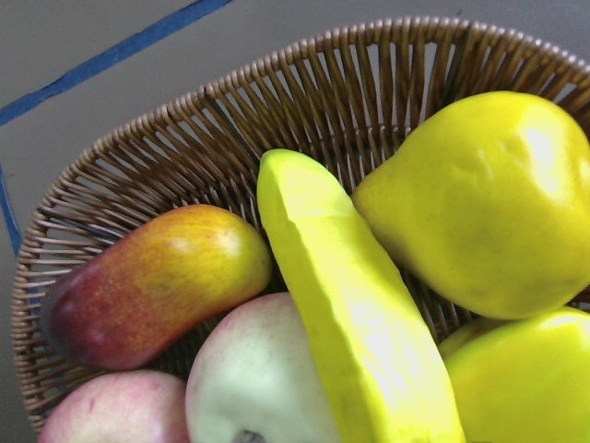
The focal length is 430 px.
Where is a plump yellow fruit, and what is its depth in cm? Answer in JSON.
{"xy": [477, 207], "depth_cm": 12.5}
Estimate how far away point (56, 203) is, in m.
0.213
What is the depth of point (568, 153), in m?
0.127
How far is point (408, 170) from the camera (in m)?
0.145
